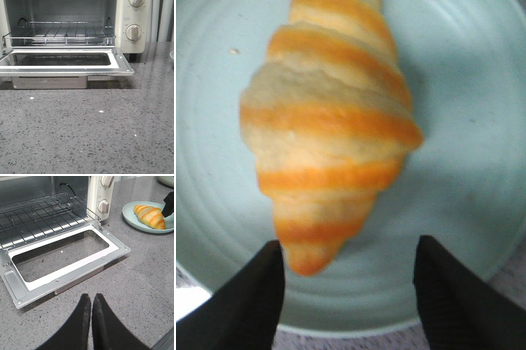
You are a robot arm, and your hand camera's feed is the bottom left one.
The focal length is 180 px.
> depth of the grey worktop near (x=157, y=278)
(Unit: cm) A rough figure will do.
43
> What distance separates the oven near (x=42, y=219) from the camera? (Unit: cm) A rough figure will do.
50
> what is distance between the grey worktop near (x=157, y=278) and the oven near (x=42, y=219)
(Unit: cm) A rough figure will do.
34
